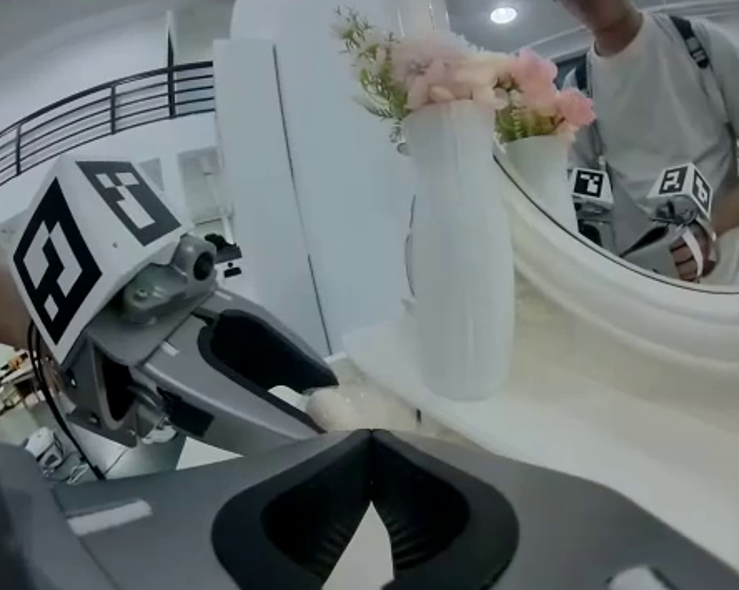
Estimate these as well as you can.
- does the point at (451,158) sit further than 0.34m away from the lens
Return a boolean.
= false
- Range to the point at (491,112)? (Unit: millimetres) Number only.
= 153
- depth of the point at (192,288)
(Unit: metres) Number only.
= 0.130
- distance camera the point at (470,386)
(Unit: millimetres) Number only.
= 198
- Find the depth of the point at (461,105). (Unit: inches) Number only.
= 5.8
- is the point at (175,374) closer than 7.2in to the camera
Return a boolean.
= true
